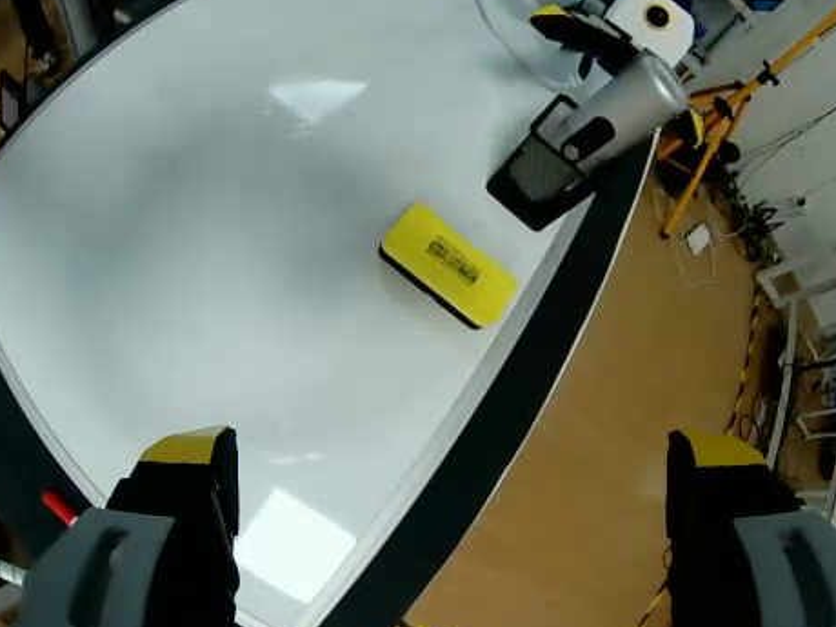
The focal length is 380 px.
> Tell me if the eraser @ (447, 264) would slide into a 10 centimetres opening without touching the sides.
Yes
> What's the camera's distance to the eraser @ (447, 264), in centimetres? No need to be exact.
Approximately 30 centimetres.
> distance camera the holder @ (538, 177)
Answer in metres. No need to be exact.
Depth: 0.33 metres.
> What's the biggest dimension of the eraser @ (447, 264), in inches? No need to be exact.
Best guess, 4 inches.
